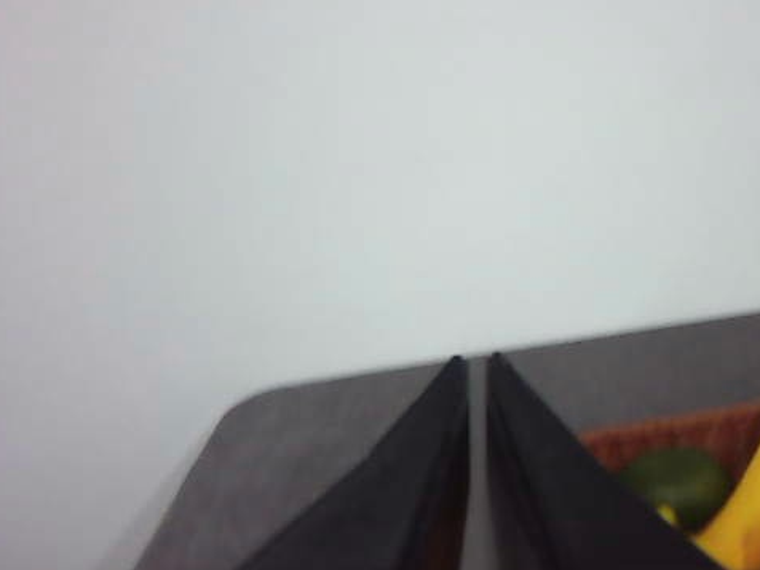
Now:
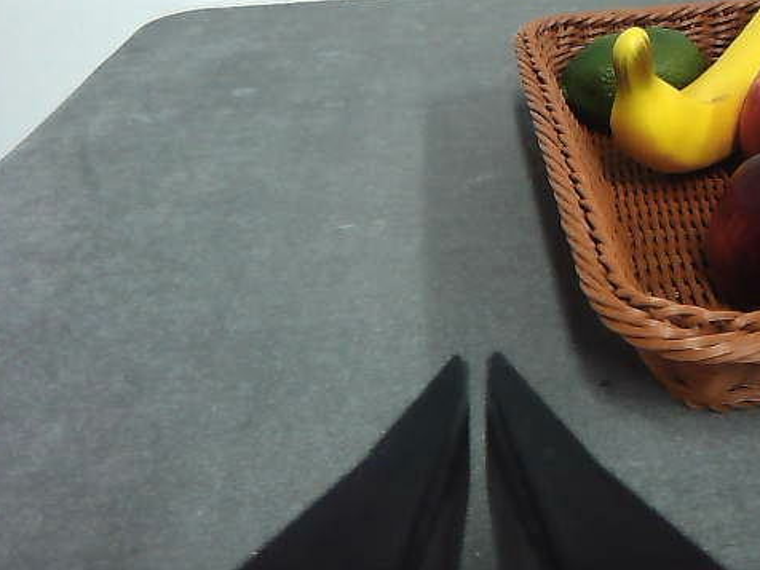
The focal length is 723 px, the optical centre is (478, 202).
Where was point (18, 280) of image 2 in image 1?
out of view
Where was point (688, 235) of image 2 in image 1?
out of view
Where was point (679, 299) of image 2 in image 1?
out of view
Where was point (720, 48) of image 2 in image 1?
[742, 450]
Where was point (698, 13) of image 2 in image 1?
[717, 422]
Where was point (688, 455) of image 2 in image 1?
out of view
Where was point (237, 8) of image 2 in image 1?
[306, 384]
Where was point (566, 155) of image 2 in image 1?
out of view
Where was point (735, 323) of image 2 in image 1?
out of view
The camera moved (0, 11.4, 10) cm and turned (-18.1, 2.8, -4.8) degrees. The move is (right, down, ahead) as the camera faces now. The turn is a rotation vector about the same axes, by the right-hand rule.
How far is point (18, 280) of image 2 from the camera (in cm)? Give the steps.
In image 1: out of view, so can't triangulate
Depth ≈ 34.7 cm
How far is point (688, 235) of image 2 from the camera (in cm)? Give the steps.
In image 1: out of view, so can't triangulate
Depth ≈ 33.7 cm
